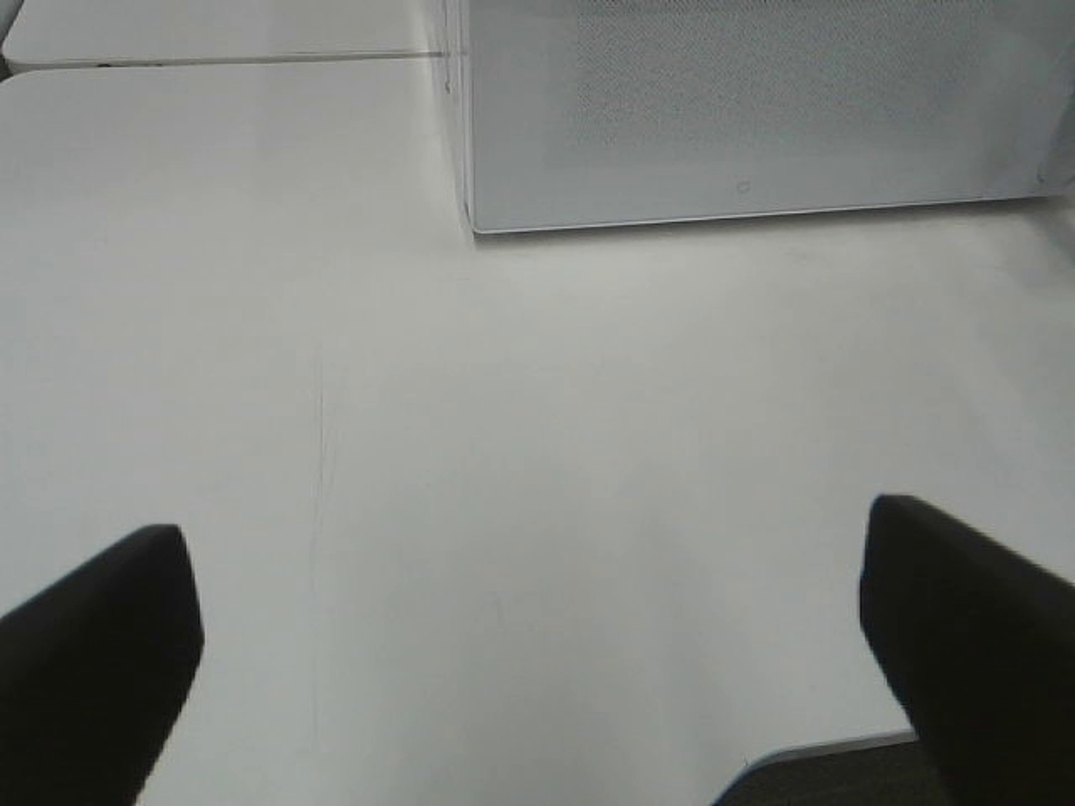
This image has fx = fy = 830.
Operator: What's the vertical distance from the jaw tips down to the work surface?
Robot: The tips are 247 millimetres up.
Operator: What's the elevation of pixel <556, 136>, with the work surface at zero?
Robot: It's 87 millimetres up.
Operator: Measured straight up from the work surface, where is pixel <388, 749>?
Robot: Its height is 0 millimetres.
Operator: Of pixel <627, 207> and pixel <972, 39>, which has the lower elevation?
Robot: It's pixel <627, 207>.
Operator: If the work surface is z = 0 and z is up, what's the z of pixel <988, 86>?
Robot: Its height is 96 millimetres.
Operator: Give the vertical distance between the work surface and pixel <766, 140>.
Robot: Its height is 70 millimetres.
